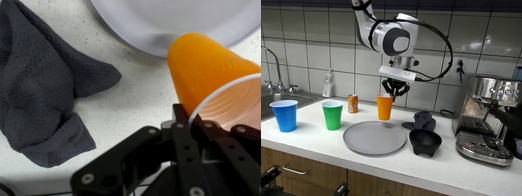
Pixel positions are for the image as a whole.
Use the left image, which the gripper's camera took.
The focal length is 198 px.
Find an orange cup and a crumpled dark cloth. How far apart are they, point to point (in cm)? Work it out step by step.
Orange cup: at (205, 60), depth: about 16.0 cm
Crumpled dark cloth: at (31, 87), depth: about 22.4 cm
Gap across the image: about 17.9 cm
Depth gap = 22.4 - 16.0 = 6.4 cm
Distance = sqrt(gap across the image^2 + depth gap^2) = sqrt(17.9^2 + 6.4^2) = 19.0 cm
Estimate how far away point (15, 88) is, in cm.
22.0
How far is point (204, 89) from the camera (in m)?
0.14
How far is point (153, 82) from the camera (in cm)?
31.4
